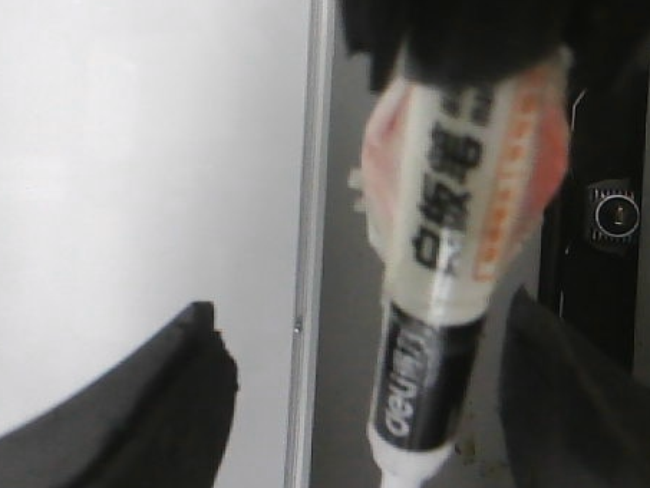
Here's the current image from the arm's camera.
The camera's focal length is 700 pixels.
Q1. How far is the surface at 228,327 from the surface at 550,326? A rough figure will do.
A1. 26 cm.

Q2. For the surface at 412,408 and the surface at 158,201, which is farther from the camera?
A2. The surface at 158,201.

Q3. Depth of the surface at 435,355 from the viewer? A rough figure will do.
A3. 10 cm.

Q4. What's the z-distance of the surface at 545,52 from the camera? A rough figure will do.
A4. 7 cm.

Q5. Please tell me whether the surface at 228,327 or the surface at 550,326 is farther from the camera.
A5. The surface at 228,327.

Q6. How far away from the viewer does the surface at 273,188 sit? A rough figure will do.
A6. 36 cm.

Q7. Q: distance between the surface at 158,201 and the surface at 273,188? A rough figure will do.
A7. 7 cm.

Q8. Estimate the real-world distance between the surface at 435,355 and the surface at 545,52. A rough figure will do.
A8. 5 cm.

